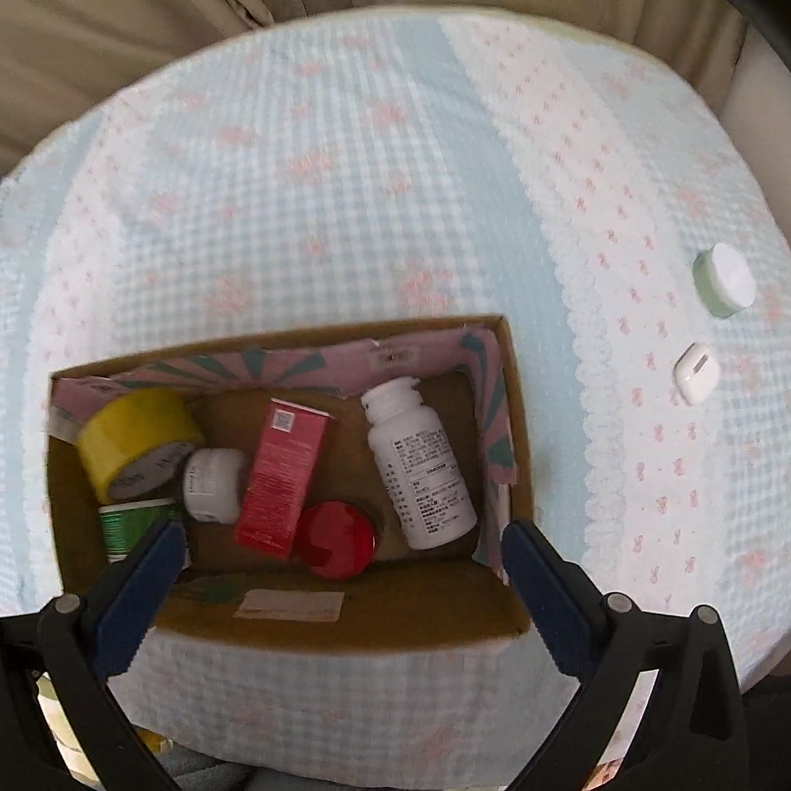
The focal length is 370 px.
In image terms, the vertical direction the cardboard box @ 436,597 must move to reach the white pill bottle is up.
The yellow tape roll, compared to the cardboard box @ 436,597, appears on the left side in the image.
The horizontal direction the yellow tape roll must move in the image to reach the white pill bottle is right.
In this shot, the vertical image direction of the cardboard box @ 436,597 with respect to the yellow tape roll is down.
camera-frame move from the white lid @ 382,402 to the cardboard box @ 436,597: 1.2 inches right, 4.5 inches down and 1.3 inches back
